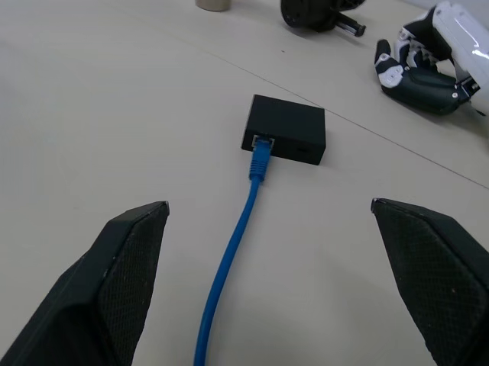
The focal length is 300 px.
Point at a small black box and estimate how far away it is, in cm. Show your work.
Pixel: (293, 125)
Edge pixels: (248, 121), (325, 137)
Span in pixels = sqrt((325 - 248)**2 + (137 - 121)**2) = 79 px
Real span ~ 5.5 cm
Depth = focal length * real span / span in pixels = 300 * 5.5 / 79 = 20.9 cm
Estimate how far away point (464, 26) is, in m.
0.249
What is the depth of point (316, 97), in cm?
27.7
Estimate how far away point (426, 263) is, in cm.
7.2
